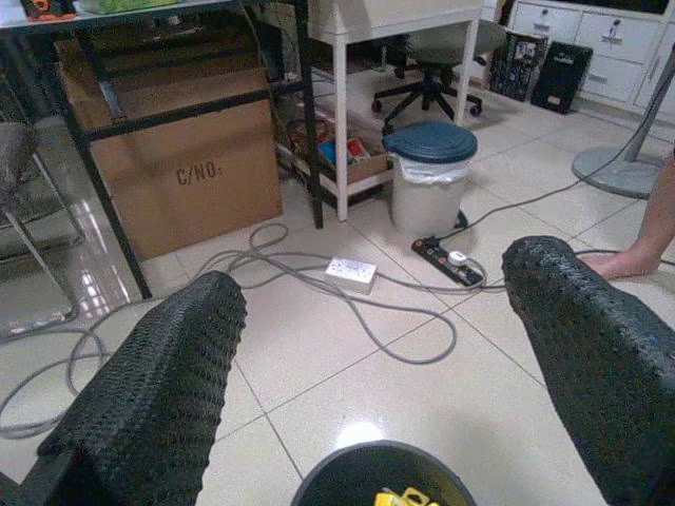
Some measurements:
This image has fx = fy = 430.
the camera and the spot at pixel column 25, row 387 more than 200 cm apart? True or false? Answer: false
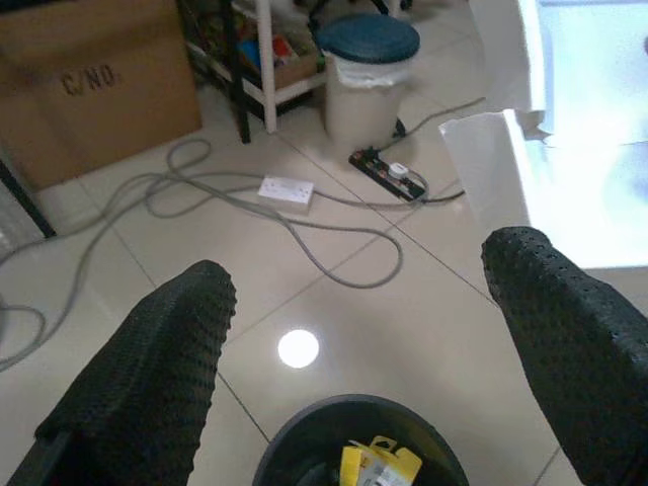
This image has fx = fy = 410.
the camera and the spot at pixel column 609, row 146 more than 31 cm apart? True or false? Answer: false
